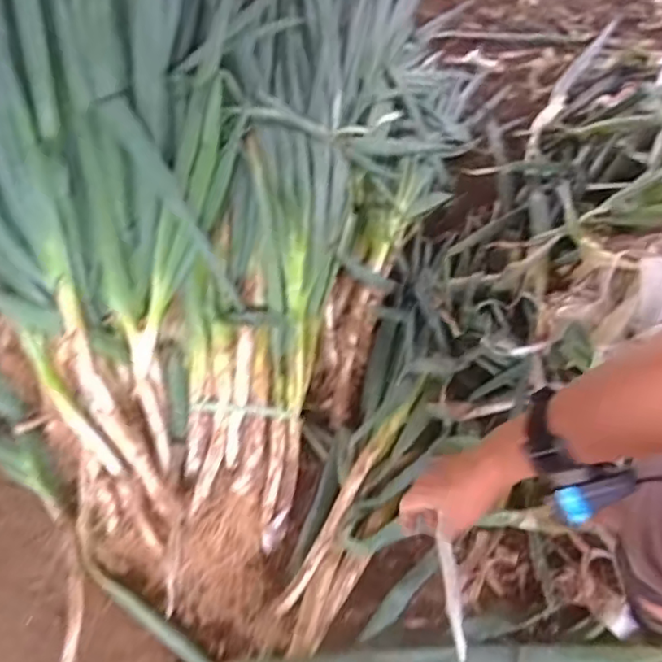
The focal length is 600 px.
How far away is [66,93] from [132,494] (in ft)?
1.73

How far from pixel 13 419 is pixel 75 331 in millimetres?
325

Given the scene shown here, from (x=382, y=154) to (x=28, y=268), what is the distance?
586mm

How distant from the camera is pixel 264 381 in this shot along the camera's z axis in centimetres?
82.7

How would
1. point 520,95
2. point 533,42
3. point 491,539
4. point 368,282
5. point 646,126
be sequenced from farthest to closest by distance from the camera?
point 533,42, point 520,95, point 646,126, point 368,282, point 491,539

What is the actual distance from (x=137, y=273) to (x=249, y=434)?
0.26 m

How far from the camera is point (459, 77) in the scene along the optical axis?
4.444ft

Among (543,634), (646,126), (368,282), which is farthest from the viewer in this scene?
(646,126)

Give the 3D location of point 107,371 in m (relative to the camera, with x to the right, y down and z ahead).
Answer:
(-0.303, 0.057, 0.818)

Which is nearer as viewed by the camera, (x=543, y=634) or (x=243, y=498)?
(x=543, y=634)

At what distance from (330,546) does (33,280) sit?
53.0 centimetres

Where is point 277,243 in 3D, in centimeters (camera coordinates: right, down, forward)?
(-7.3, -11.8, 83.3)

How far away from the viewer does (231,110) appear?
32.91 inches

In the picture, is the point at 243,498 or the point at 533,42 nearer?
the point at 243,498

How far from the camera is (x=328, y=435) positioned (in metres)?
0.92

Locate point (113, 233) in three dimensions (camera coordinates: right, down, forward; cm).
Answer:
(-28.0, -12.3, 78.2)

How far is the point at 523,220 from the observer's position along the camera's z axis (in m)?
1.09

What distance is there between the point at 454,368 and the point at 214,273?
1.231 ft

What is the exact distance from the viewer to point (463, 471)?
0.51 meters

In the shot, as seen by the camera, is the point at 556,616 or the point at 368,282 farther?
the point at 368,282

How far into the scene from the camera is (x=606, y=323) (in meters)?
0.82

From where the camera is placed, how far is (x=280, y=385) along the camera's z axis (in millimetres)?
829

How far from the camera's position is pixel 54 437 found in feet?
3.23
